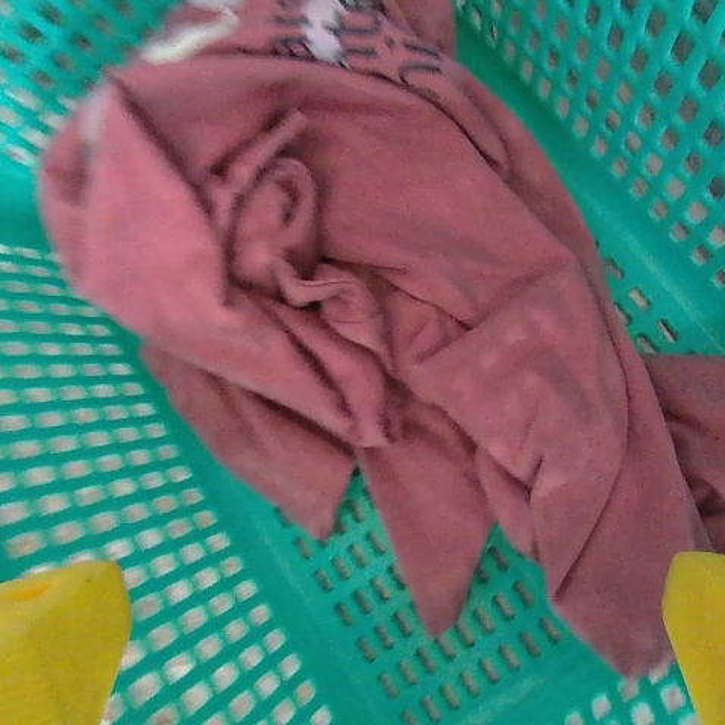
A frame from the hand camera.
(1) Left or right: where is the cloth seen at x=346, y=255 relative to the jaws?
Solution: left
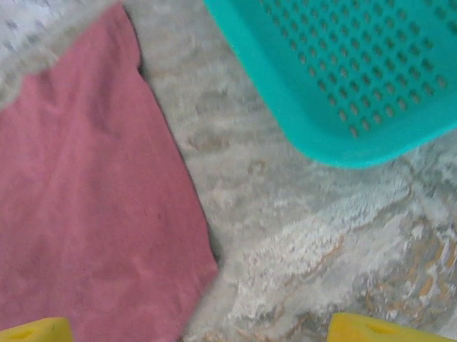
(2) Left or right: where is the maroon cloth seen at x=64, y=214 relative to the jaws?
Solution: left
